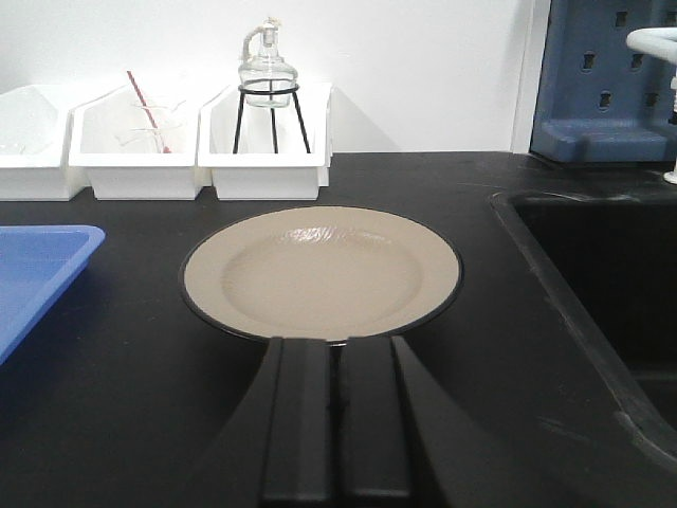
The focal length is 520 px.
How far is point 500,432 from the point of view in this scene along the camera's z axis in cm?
32.7

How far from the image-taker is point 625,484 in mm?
292

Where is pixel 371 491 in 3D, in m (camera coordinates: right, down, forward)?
(0.005, 0.036, 0.074)

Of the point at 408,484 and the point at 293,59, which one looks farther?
the point at 293,59

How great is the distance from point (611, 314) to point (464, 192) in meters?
0.266

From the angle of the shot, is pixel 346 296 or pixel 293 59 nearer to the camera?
pixel 346 296

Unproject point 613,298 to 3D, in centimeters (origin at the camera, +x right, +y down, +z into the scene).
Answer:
(37.0, 8.2, 71.0)

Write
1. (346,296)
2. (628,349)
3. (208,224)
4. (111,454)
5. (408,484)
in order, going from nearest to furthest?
(408,484)
(111,454)
(346,296)
(208,224)
(628,349)

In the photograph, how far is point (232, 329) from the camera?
0.353 m

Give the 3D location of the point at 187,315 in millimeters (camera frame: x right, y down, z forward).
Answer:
(-127, 66, 447)

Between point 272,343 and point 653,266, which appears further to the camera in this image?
point 653,266

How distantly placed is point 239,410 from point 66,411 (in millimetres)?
320

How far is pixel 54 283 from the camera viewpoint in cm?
43.4

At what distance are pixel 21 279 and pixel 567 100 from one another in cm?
74.4

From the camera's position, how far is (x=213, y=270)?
16.90 inches

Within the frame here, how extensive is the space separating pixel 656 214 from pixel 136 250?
0.618m

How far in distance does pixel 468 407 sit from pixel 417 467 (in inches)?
11.41

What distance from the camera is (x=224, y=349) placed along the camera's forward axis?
40.4 centimetres

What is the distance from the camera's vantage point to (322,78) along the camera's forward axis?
2.665 feet

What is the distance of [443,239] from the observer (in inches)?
17.85

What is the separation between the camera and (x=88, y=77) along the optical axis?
0.817 meters

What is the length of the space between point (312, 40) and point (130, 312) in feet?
1.678

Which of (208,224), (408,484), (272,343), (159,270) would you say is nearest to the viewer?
(408,484)
